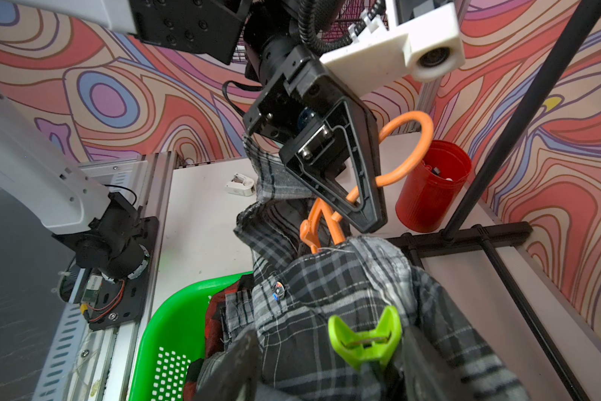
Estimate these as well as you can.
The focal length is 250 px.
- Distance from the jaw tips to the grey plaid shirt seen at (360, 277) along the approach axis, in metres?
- 0.040 m
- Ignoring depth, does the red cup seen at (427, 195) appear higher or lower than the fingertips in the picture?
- Higher
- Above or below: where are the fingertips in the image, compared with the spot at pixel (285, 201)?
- Below
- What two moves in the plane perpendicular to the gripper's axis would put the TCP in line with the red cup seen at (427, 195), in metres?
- Right 0.176 m; down 0.124 m
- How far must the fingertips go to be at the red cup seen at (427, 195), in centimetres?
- 43.1 cm
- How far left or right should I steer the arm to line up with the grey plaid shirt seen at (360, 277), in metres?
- Right 0.013 m
